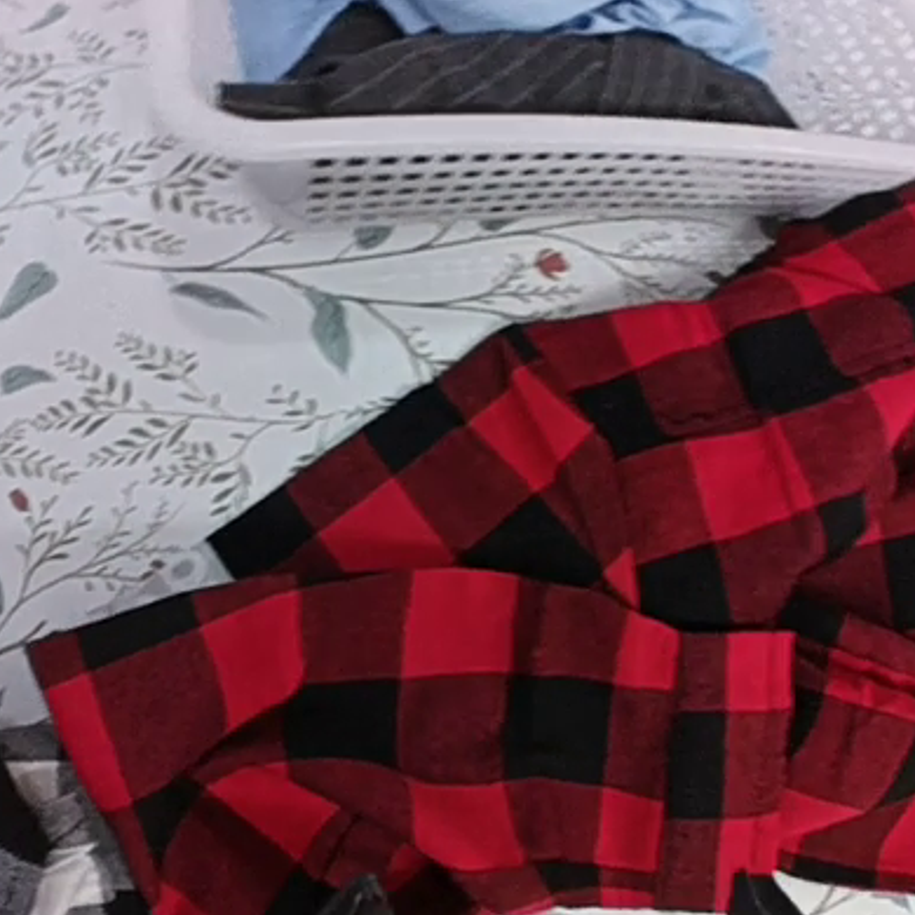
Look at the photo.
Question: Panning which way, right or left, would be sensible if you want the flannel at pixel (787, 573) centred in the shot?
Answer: Right.

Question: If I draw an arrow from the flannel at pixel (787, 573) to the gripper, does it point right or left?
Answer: Left.

